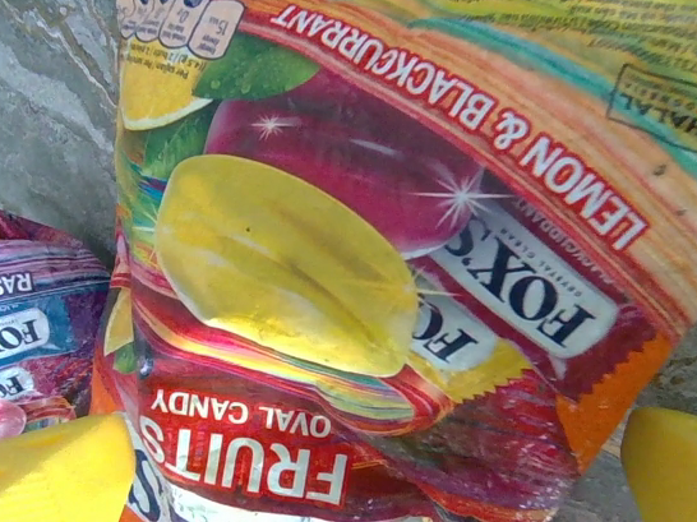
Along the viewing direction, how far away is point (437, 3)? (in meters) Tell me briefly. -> The camera sees point (437, 3) at a depth of 0.079 m.
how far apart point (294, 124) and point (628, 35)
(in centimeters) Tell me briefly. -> The real-world distance between point (294, 124) and point (628, 35) is approximately 5.0 cm.
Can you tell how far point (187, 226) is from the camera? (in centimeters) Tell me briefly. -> Point (187, 226) is at a depth of 8.9 cm.
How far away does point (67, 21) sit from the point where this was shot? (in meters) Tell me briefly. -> The z-distance from the camera to point (67, 21) is 0.141 m.
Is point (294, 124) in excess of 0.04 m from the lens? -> yes
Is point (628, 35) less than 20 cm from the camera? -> yes
